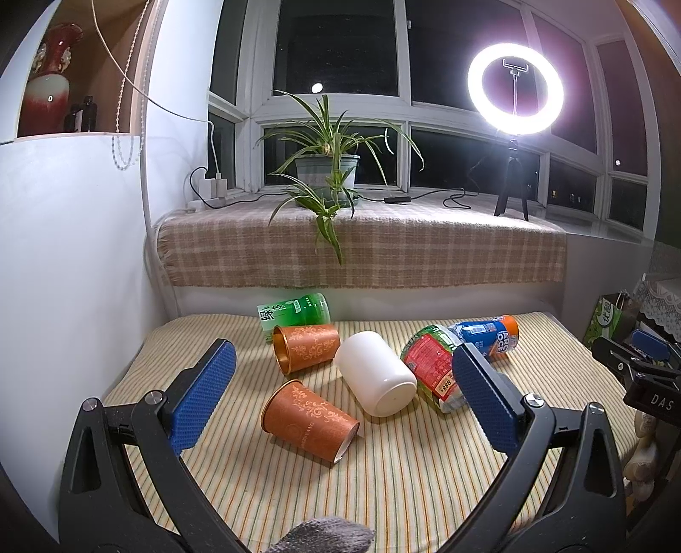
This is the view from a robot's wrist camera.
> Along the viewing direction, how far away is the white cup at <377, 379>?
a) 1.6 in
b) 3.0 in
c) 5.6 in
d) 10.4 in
d
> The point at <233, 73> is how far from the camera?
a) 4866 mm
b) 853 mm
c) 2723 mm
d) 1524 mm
b
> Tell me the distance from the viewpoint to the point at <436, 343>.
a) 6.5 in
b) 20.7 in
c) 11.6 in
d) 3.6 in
c
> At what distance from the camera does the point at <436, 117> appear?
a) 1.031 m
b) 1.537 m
a
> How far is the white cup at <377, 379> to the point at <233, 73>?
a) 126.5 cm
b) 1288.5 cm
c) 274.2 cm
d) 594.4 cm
a
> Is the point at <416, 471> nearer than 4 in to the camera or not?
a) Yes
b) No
b
